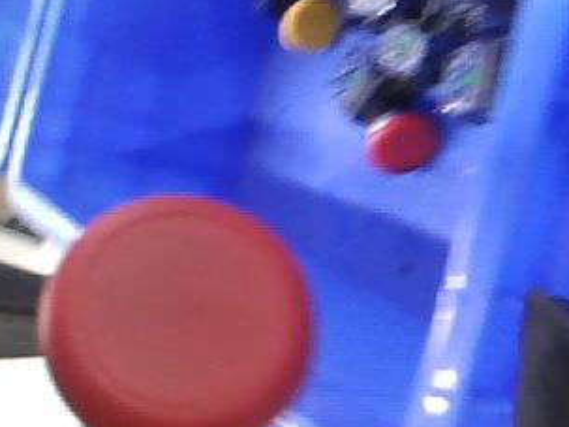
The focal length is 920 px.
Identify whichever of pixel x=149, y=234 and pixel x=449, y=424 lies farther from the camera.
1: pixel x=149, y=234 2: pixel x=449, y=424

2

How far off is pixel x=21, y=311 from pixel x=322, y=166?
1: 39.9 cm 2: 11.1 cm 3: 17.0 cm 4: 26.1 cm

1

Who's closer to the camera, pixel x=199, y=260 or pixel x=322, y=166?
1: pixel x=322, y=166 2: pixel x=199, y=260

2

